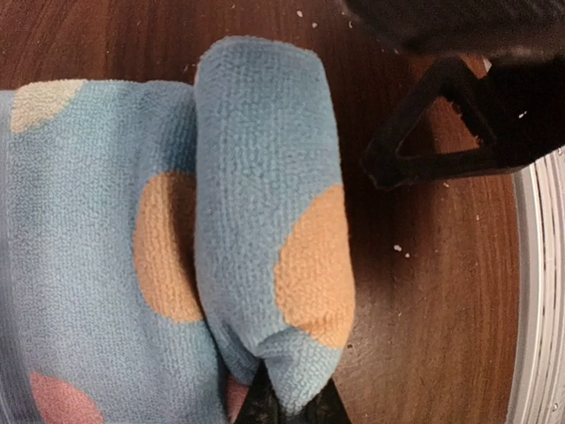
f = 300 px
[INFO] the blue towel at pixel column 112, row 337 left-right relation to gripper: left
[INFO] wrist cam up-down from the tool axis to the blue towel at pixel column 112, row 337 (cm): up by 2
